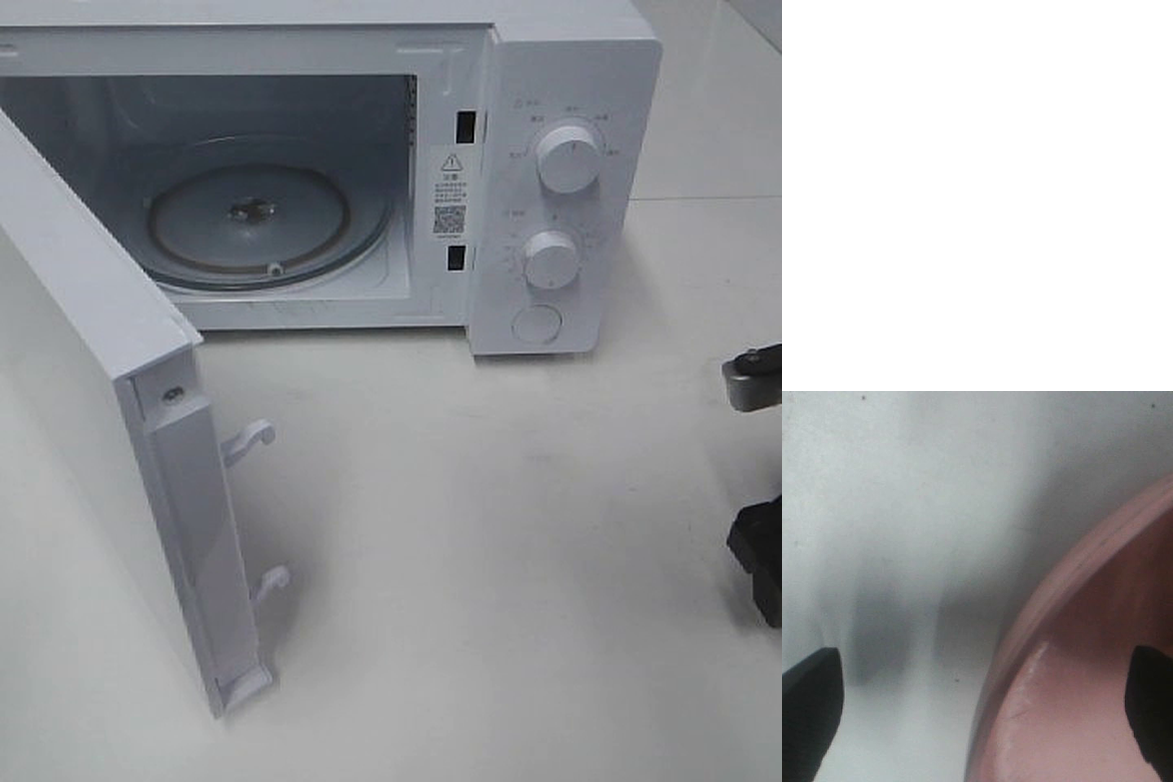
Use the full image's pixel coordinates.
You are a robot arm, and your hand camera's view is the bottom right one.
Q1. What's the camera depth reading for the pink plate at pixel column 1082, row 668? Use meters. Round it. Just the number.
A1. 0.13

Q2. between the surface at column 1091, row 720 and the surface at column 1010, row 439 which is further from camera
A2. surface at column 1091, row 720

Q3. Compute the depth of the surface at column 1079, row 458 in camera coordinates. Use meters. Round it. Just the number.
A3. 0.11

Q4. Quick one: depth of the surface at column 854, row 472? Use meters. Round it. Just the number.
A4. 0.11

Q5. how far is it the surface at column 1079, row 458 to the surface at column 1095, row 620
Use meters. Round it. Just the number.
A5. 0.05

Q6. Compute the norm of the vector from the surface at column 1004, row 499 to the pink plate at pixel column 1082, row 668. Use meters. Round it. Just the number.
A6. 0.06

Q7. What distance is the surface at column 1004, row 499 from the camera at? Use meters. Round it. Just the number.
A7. 0.11

